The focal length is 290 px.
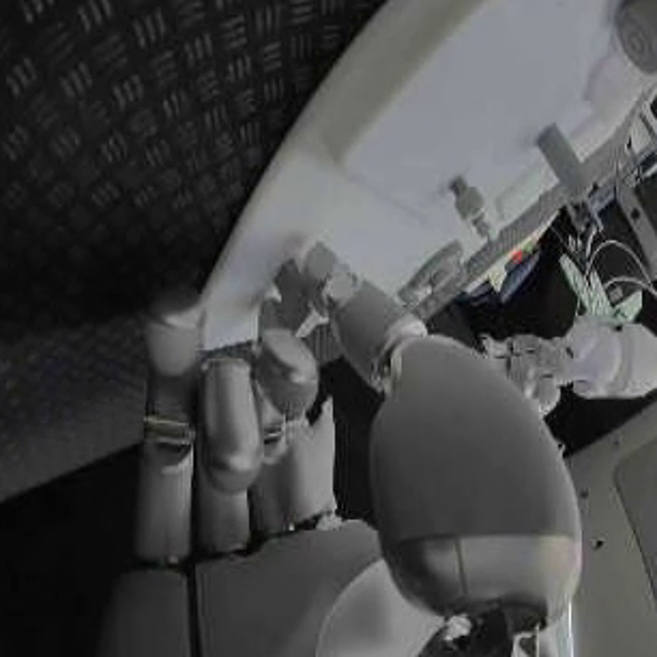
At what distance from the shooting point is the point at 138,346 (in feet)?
0.390

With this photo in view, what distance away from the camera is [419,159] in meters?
0.095

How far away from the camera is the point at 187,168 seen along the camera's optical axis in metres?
0.073

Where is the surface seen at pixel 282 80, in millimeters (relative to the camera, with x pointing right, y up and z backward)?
(-13, 54, -68)

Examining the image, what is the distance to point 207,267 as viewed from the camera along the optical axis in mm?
111

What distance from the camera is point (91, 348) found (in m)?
0.097

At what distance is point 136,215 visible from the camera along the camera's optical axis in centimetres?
7.2

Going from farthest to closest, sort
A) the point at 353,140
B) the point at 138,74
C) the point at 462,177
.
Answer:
the point at 462,177, the point at 353,140, the point at 138,74

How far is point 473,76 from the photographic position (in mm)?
69

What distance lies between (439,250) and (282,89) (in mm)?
225

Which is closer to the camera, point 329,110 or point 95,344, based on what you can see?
point 329,110

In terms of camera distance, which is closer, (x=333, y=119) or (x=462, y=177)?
(x=333, y=119)

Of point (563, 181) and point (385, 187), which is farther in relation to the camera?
point (563, 181)

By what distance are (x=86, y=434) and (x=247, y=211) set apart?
15.8 centimetres

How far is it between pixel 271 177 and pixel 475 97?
0.071m

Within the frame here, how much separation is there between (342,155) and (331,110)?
0.038ft

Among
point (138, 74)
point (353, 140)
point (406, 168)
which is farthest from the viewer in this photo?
point (406, 168)

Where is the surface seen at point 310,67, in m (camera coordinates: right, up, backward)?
(-0.006, 0.058, -0.069)

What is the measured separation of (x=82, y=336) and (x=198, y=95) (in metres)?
0.084

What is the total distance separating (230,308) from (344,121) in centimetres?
8.8

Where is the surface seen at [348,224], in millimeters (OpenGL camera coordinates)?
(10, 40, -135)

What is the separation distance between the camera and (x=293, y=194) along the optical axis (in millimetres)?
98

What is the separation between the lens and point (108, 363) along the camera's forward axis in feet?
0.366
